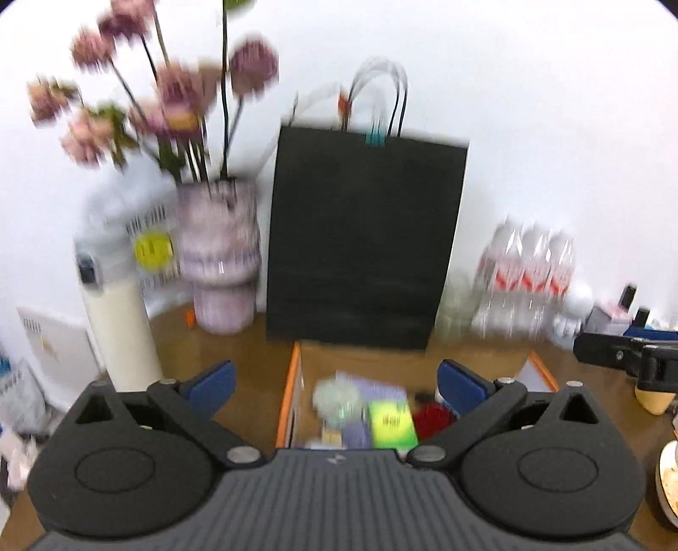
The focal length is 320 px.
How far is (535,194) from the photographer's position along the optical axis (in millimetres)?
475

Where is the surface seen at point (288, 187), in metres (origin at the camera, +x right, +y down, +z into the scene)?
(-0.066, -0.128, 0.399)

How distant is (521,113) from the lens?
16.30 inches

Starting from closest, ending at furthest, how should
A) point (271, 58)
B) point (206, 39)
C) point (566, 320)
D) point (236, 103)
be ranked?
point (271, 58) → point (236, 103) → point (206, 39) → point (566, 320)

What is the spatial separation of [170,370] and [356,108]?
478mm

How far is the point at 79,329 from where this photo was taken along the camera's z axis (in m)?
0.663

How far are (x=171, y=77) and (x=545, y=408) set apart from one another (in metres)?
0.375

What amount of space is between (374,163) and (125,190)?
0.460 meters

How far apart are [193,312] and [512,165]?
618 mm

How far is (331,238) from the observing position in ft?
1.395

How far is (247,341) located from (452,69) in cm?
54.8

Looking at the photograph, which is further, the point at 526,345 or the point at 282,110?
the point at 526,345

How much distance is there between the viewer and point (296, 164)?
15.31 inches

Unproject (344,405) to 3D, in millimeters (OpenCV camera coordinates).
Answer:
(6, 128, 319)

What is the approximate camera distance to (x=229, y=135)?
0.342 meters

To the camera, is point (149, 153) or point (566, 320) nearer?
point (149, 153)

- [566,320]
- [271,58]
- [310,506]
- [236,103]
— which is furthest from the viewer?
[566,320]

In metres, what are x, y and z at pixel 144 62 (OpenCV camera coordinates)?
(-0.349, -0.398, 0.380)

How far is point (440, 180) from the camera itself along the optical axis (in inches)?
14.88

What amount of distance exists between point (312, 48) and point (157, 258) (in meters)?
0.430

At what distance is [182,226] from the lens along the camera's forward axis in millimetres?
412

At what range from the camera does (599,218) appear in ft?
1.569

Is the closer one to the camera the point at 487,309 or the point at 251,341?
the point at 251,341
